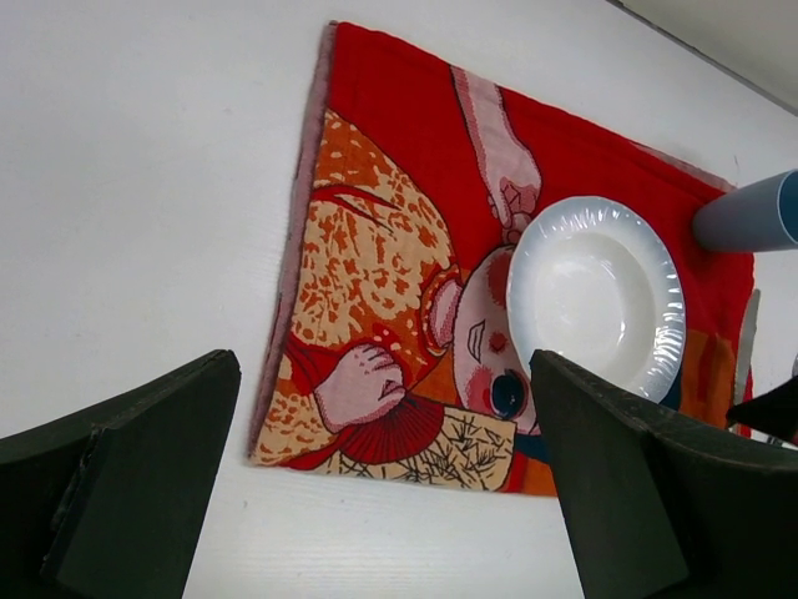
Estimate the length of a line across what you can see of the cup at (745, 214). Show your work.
True size ≈ 6.5 cm
Edges: (745, 187), (745, 251)
Size in pixels = 251 − 187 = 64 px
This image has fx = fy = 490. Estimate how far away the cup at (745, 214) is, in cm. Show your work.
Distance = focal length × true size ÷ size in pixels = 490 × 6.5 ÷ 64 = 49.8 cm
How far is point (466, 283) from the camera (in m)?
0.42
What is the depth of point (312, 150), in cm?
38.6
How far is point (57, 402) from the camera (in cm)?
30.6
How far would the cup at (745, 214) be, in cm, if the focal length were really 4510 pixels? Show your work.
Distance = focal length × true size ÷ size in pixels = 4510 × 6.5 ÷ 64 = 458.0 cm
